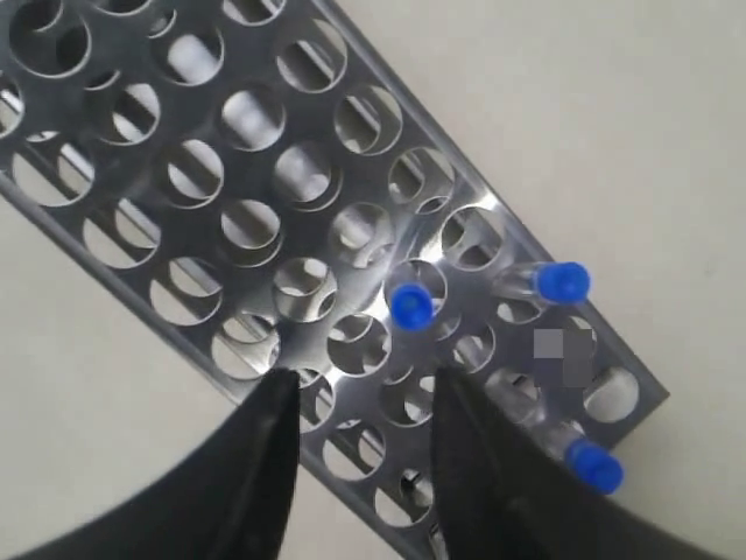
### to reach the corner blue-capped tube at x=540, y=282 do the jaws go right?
Yes.

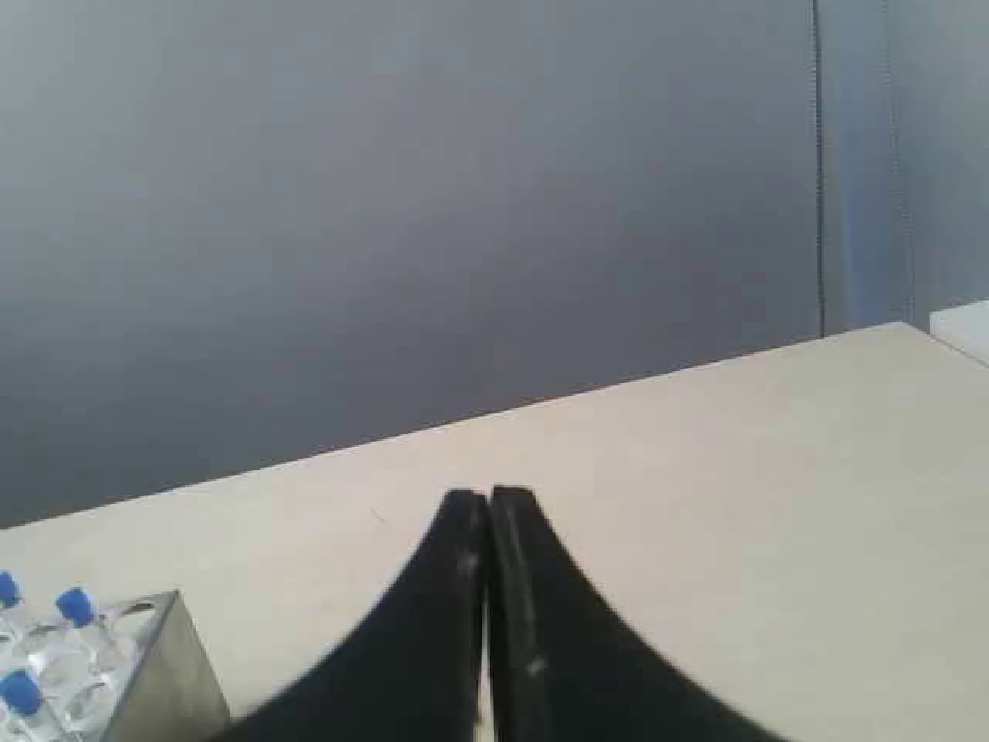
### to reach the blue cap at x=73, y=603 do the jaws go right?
No.

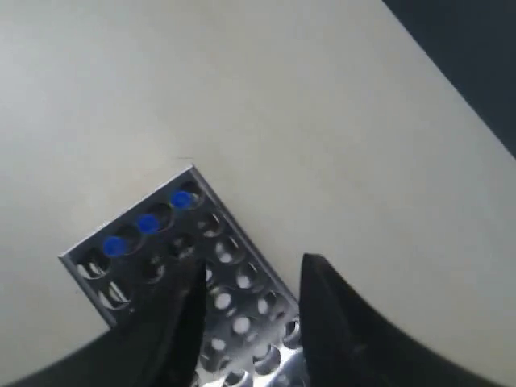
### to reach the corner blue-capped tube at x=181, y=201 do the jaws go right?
No.

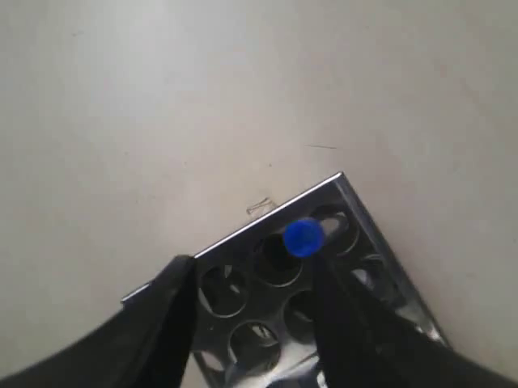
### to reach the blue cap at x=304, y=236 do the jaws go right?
Yes.

